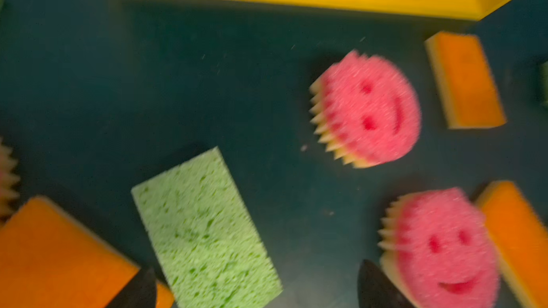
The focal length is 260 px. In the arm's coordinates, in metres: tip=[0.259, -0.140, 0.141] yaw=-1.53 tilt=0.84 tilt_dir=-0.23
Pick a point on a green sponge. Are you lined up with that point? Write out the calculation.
Green sponge: at (205, 230)
Spot straight below the gripper: (208, 249)
Offset right in the picture ~ -0.003 m
Offset up in the picture ~ 0.012 m
Picture right, in the arm's axes = (cos(yaw), sin(yaw)) = (cos(-1.53), sin(-1.53)) = (0.041, -0.999)
Picture up, in the arm's axes = (-sin(yaw), cos(yaw)) = (0.999, 0.041)
Move = offset right * picture right + offset up * picture up = -0.003 * (0.041, -0.999) + 0.012 * (0.999, 0.041) = (0.012, 0.003) m
Goal = tip + move = (0.259, -0.140) + (0.012, 0.003) = (0.271, -0.137) m
Distance to move = sqrt(0.012**2 + 0.003**2) = 0.012 m
Lined up (within 0.02 m)? 0.012 < 0.02, so yes
